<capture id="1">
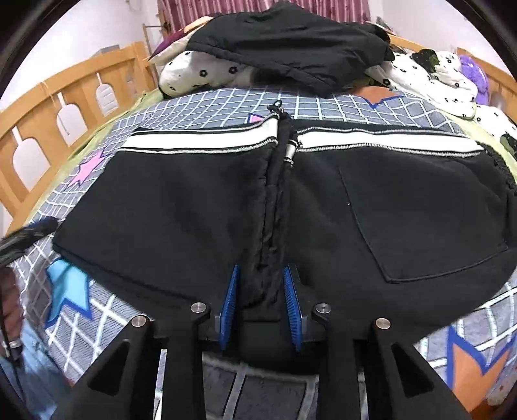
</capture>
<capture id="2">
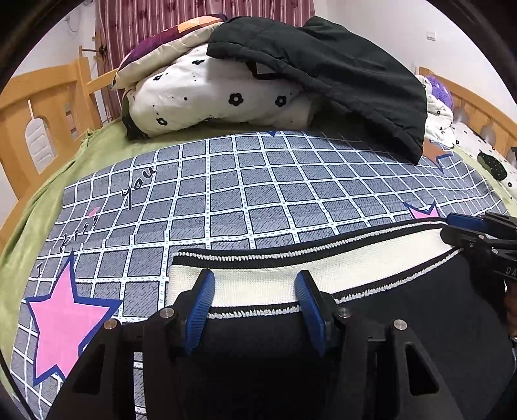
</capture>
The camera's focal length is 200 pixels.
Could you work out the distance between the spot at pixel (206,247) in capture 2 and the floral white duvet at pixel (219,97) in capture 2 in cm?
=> 28.3 centimeters
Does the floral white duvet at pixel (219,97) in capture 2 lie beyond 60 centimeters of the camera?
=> No
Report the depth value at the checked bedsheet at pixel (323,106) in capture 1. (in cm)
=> 32.3 centimeters
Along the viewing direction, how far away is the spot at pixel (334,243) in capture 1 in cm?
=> 13.5 centimeters
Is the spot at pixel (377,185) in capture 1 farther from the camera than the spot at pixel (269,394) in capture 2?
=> Yes
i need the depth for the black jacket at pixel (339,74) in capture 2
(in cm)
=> 24.2 centimeters
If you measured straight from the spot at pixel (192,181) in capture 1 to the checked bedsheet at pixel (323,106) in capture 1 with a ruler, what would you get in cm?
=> 29.1 centimeters
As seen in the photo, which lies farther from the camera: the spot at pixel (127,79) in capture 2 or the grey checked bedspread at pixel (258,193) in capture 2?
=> The spot at pixel (127,79) in capture 2
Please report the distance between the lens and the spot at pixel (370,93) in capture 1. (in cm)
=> 36.2 centimeters
